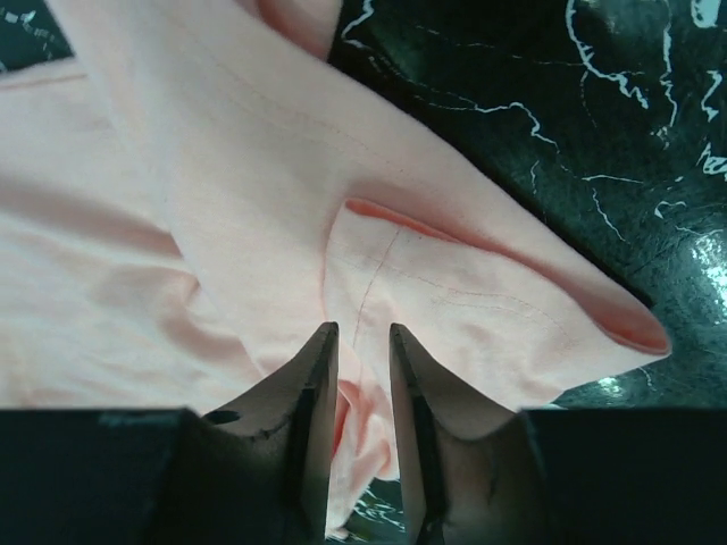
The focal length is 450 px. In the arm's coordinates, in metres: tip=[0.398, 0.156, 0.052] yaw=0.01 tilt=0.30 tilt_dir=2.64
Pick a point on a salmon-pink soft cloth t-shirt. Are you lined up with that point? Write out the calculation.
Salmon-pink soft cloth t-shirt: pixel (212, 198)
Spot straight below the gripper: (387, 267)
Offset right in the image ≈ -0.066 m
Offset up in the image ≈ 0.026 m
Image right, in the arm's axes = (cos(yaw), sin(yaw)) = (cos(0.01), sin(0.01)) = (1.000, 0.010)
Image up, in the arm's axes = (-sin(yaw), cos(yaw)) = (-0.010, 1.000)
Move = offset right × image right + offset up × image up = -0.066 × (1.000, 0.010) + 0.026 × (-0.010, 1.000) = (-0.066, 0.025) m
Goal = tip + move = (0.398, 0.156) + (-0.066, 0.025) = (0.332, 0.181) m
Length of the move = √((-0.066)² + 0.025²) = 0.071 m
Lined up (within 0.02 m)? 0.071 ≥ 0.02, so no
